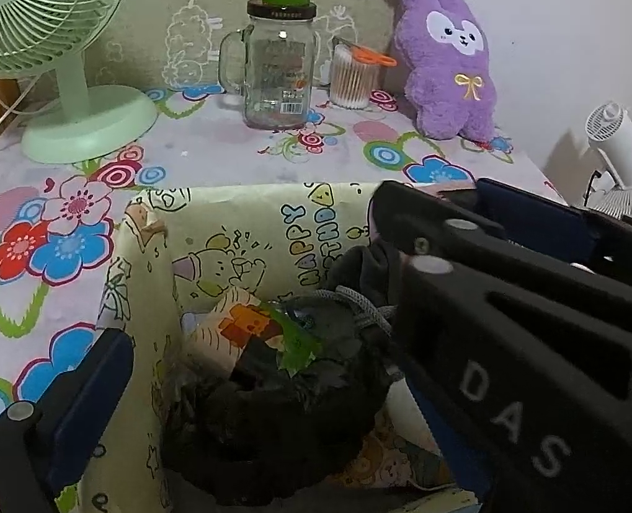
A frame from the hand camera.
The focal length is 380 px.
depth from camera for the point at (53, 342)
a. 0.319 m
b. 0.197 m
b. 0.197 m
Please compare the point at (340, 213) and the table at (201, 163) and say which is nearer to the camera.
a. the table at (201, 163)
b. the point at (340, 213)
b. the point at (340, 213)
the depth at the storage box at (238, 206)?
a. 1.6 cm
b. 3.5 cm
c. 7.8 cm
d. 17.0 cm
d. 17.0 cm
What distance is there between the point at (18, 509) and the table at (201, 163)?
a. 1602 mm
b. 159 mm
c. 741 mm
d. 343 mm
d. 343 mm
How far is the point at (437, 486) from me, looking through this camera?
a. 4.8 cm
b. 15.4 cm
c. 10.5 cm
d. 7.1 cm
b. 15.4 cm
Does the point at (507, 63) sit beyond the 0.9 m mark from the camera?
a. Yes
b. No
b. No
